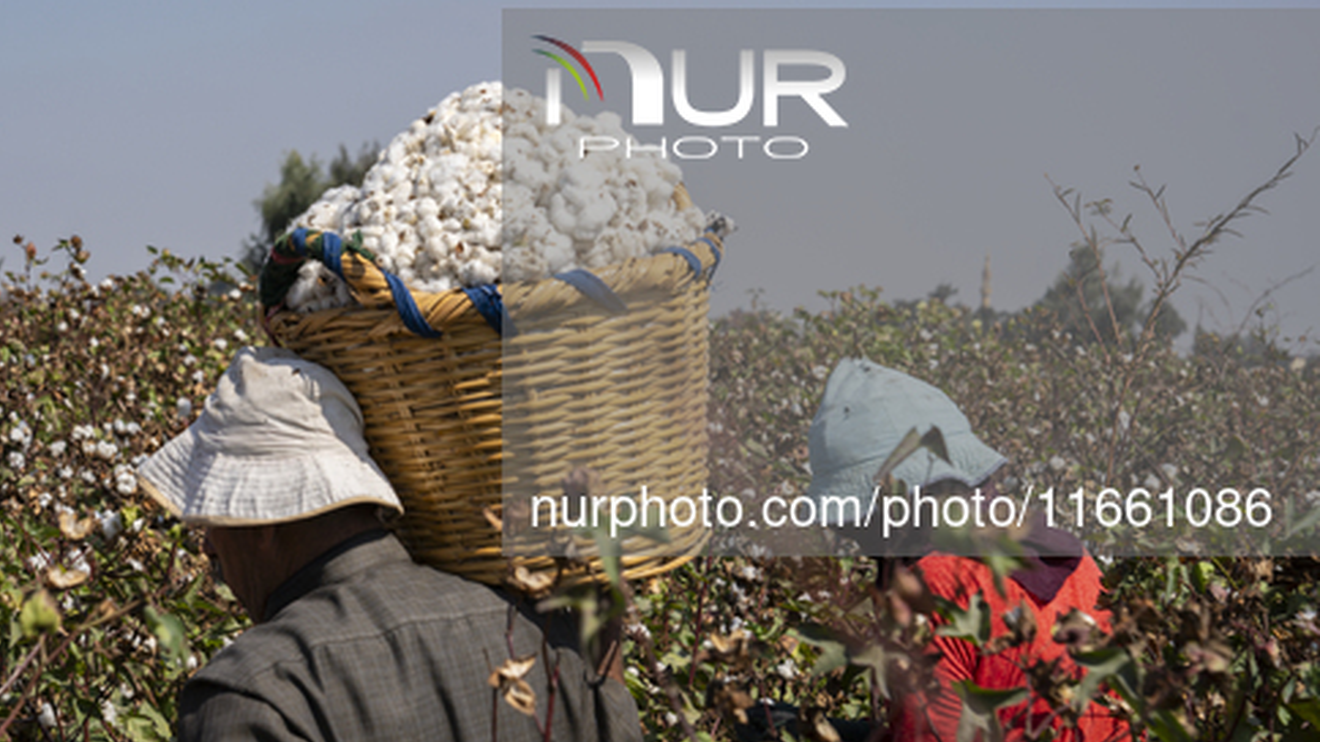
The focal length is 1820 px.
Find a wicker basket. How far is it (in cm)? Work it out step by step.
Location: (527, 396)
Edge pixels: (276, 342), (702, 402)
Size in the image = √((702 − 276)² + (402 − 342)²) = 430 px
Actual size ≈ 52.0 cm
Distance = focal length × actual size ÷ size in the image = 1820 × 52.0 ÷ 430 = 220.1 cm
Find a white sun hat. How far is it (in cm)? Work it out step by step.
Location: (268, 448)
Edge pixels: (140, 476), (361, 429)
Size in the image = √((361 − 140)² + (476 − 429)²) = 226 px
Actual size ≈ 27.9 cm
Distance = focal length × actual size ÷ size in the image = 1820 × 27.9 ÷ 226 = 224.7 cm
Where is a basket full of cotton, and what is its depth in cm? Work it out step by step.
Location: (511, 325)
Edge pixels: (429, 113), (636, 576)
Size in the image = √((636 − 429)² + (576 − 113)²) = 507 px
Actual size ≈ 61.5 cm
Distance = focal length × actual size ÷ size in the image = 1820 × 61.5 ÷ 507 = 220.8 cm
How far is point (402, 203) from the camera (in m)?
2.243
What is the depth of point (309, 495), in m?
2.220
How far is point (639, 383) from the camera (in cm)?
222.3
